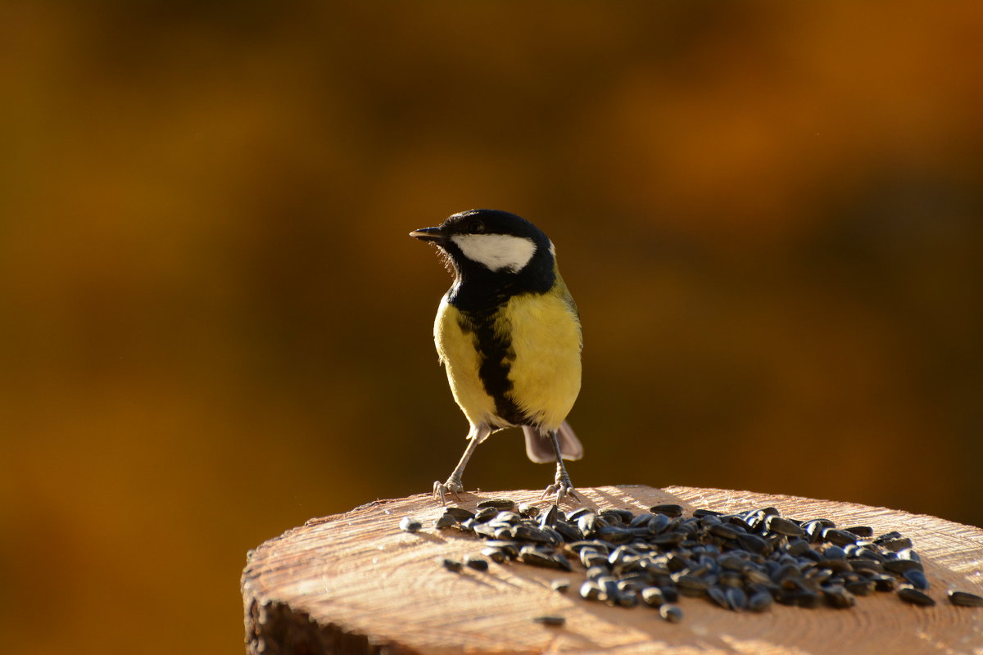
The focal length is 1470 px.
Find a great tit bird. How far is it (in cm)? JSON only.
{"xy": [508, 339], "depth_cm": 40.3}
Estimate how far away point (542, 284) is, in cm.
41.5
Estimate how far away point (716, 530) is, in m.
0.37
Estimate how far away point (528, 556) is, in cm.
34.8
